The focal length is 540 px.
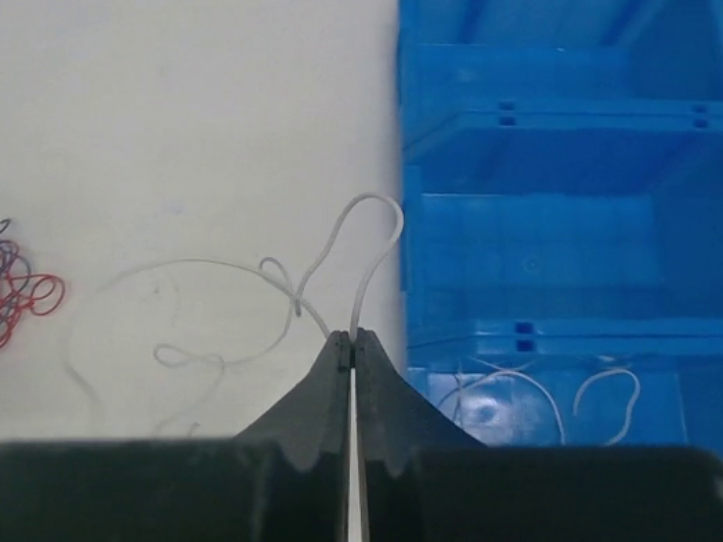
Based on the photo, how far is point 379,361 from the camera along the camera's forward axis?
117mm

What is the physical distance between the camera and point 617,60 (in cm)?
50.6

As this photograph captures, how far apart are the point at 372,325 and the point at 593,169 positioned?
212 mm

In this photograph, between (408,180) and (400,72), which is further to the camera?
(400,72)

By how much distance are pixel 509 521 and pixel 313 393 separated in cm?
7.1

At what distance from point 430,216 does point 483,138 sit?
9.8 cm

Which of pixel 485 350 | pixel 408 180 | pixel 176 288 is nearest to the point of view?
pixel 485 350

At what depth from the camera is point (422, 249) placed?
400 millimetres

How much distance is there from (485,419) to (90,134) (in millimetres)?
415

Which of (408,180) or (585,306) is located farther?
(585,306)

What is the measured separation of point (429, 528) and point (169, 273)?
0.444 m

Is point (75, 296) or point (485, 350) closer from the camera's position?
point (485, 350)

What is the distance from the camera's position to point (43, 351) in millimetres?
424

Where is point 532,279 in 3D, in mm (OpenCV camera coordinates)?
(142, 8, 448)

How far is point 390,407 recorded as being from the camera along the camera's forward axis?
91 millimetres

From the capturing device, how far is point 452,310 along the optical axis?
43.9cm

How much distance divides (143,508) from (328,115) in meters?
0.480

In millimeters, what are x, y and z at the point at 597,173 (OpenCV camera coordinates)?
(188, -77, 429)

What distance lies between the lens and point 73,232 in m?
0.451

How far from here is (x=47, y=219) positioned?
45.4 cm

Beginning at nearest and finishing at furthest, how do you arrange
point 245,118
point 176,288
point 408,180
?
point 408,180, point 176,288, point 245,118

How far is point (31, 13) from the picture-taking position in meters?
0.509

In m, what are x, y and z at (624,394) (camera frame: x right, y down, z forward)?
(0.206, 0.097, 0.421)
